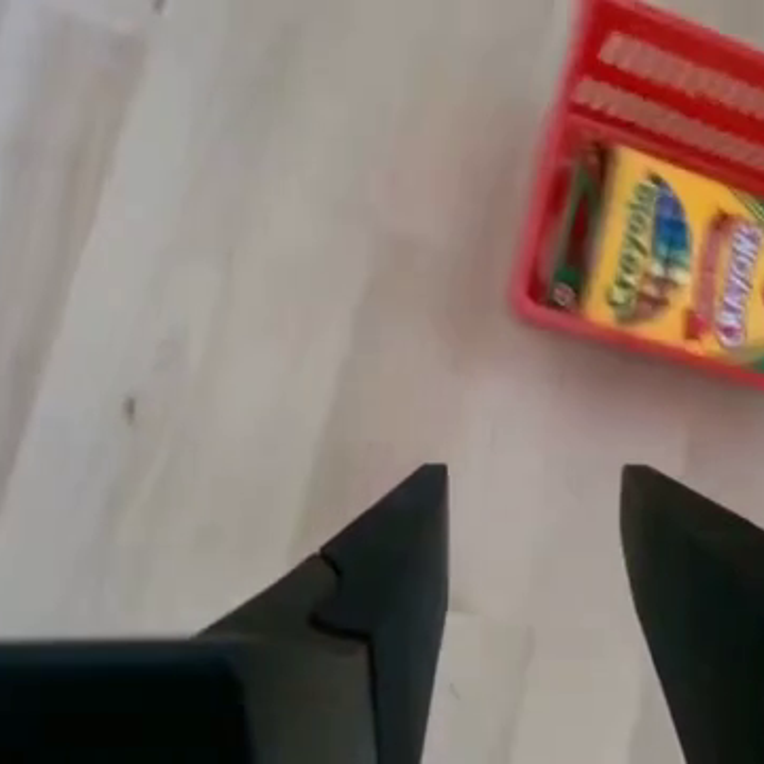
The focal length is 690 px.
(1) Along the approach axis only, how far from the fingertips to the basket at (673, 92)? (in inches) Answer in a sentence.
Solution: Counting only the direction the gripper points, the basket at (673, 92) is ahead of the jaw tips by 7 in.
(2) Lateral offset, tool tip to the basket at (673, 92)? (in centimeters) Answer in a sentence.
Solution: Relative to the jaws, the side-to-side position of the basket at (673, 92) is 6 cm right.
